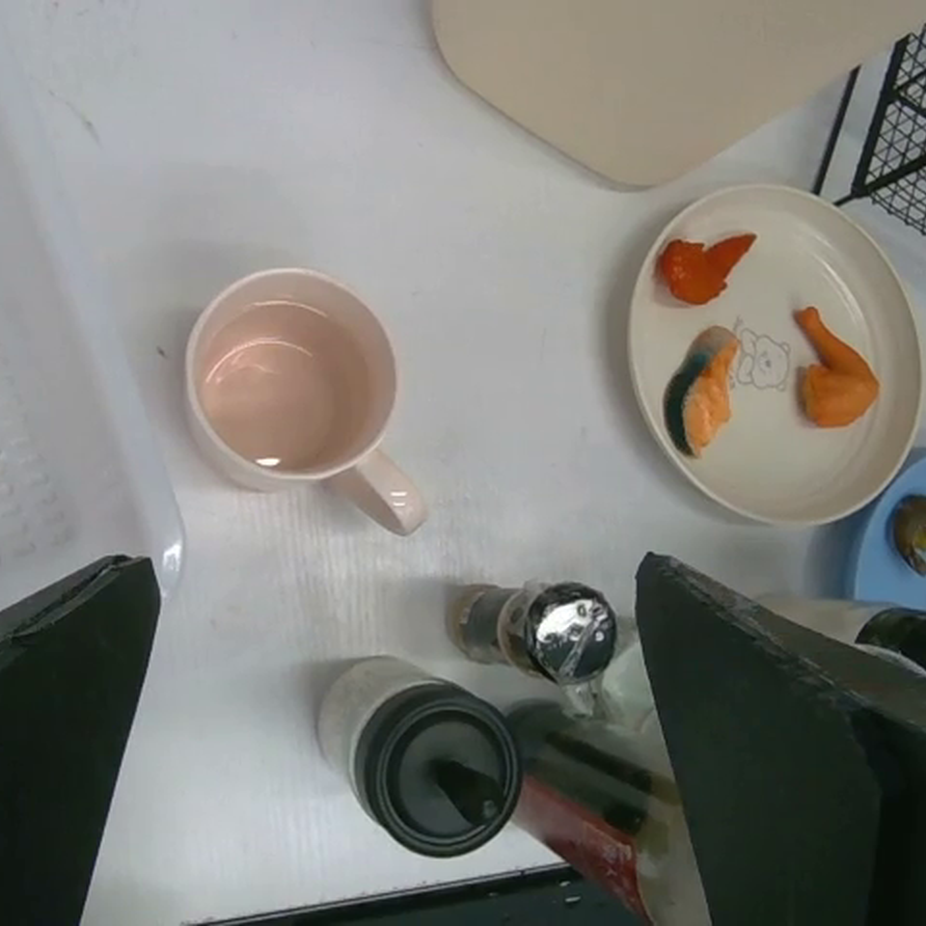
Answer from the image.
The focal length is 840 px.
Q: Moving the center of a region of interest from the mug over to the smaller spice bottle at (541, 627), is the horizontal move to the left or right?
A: Right.
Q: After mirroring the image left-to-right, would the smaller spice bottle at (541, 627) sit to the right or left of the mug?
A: Left.
